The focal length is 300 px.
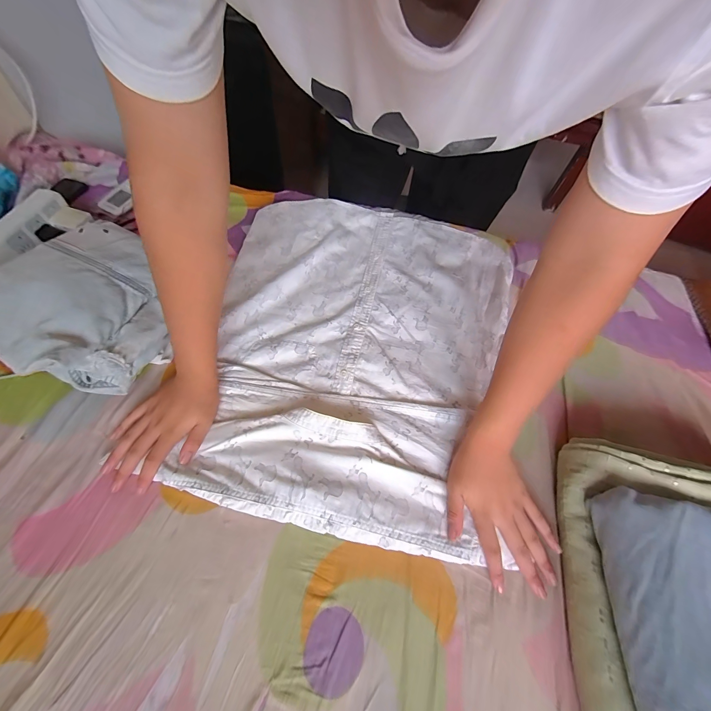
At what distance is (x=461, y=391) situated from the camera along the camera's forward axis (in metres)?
0.478

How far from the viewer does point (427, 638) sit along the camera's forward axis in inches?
13.01

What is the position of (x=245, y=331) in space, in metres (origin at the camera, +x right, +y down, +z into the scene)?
(-0.186, -0.040, 0.514)

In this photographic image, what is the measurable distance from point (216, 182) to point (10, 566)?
48.9 cm

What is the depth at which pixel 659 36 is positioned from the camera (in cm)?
16.5

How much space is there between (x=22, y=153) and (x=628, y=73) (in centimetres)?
100.2

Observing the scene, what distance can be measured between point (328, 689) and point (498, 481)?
281mm

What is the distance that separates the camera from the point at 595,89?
201 millimetres

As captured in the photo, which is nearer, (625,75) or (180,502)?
(625,75)

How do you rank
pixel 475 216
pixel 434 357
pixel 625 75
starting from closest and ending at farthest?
1. pixel 625 75
2. pixel 434 357
3. pixel 475 216

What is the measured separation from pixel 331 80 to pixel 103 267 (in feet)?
1.381

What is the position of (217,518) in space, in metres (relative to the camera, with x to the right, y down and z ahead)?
(-0.174, 0.205, 0.383)

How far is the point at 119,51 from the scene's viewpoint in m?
0.206

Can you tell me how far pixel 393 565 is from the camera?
362 millimetres

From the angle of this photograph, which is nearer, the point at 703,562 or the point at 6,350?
the point at 703,562

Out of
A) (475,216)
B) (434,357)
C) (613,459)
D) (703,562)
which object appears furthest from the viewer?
(475,216)

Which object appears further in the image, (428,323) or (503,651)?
(428,323)

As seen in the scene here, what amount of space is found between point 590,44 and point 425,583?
0.487 metres

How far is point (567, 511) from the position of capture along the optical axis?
37.7 centimetres

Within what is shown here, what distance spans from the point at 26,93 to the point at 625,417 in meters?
1.344

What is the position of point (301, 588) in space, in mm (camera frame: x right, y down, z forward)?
(-62, 268, 348)

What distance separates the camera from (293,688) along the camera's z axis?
1.005 feet

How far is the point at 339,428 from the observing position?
0.423 meters
